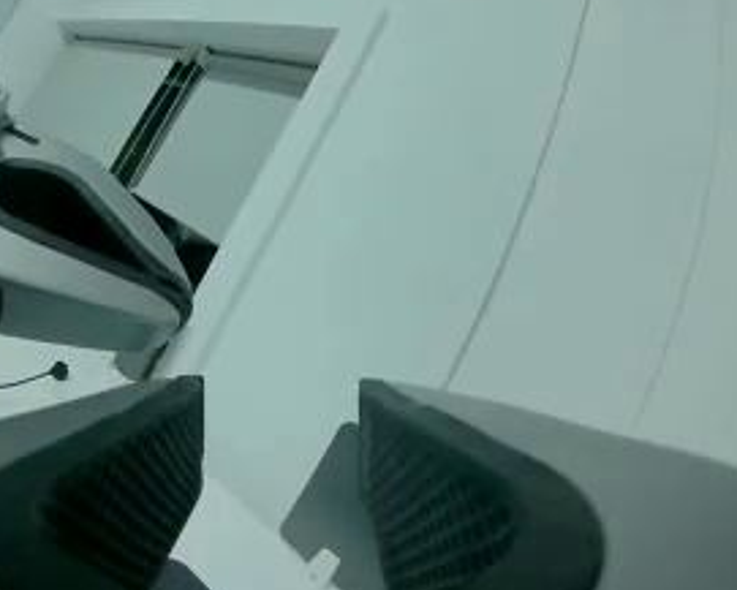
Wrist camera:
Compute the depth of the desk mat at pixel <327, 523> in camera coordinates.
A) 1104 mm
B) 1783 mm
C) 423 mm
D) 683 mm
D
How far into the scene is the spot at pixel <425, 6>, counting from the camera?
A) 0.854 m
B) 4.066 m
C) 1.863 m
A
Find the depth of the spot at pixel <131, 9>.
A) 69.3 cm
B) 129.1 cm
B
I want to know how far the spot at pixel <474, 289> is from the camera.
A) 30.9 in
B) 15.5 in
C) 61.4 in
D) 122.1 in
A
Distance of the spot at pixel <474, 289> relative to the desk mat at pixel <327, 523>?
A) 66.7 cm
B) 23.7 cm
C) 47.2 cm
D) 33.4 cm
C
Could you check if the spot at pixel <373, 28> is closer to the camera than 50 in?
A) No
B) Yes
B
